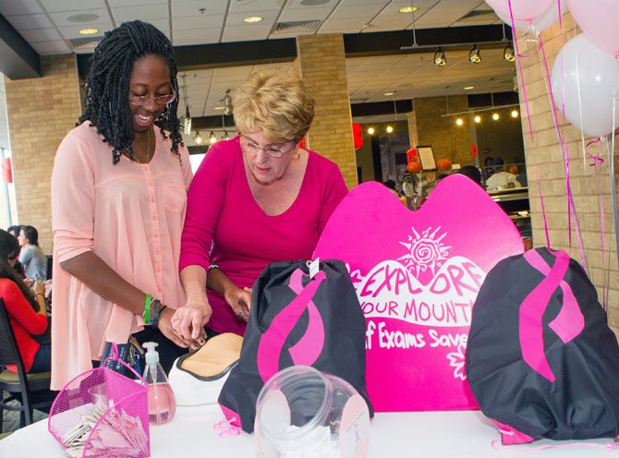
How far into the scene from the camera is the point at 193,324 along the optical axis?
1393 mm

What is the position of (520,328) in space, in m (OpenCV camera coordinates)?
(0.34, 0.16, 1.01)

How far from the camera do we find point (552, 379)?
3.17 ft

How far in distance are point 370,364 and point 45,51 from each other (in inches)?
368

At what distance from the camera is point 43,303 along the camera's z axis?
165 inches

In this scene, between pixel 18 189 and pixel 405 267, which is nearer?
pixel 405 267

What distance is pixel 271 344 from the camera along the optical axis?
111 centimetres

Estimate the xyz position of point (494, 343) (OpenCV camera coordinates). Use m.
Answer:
(0.30, 0.19, 1.02)

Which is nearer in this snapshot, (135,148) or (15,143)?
(135,148)

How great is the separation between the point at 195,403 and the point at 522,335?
0.68 meters

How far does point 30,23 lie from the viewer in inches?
307

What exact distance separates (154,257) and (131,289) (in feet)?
0.42

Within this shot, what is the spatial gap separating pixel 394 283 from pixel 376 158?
1981 centimetres

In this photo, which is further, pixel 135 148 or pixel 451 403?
pixel 135 148

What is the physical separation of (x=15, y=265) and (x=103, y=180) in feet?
11.5

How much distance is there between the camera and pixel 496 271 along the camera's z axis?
3.62 feet

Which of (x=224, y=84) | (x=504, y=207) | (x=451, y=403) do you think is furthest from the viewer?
(x=224, y=84)

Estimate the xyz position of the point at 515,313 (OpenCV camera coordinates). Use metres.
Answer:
(0.33, 0.14, 1.02)

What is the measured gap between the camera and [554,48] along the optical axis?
129 inches

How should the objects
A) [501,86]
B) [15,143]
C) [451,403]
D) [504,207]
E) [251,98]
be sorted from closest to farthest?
[451,403], [251,98], [504,207], [15,143], [501,86]

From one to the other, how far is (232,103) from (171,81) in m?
0.18

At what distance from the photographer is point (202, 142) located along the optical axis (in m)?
19.8

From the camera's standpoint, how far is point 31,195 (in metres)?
9.47
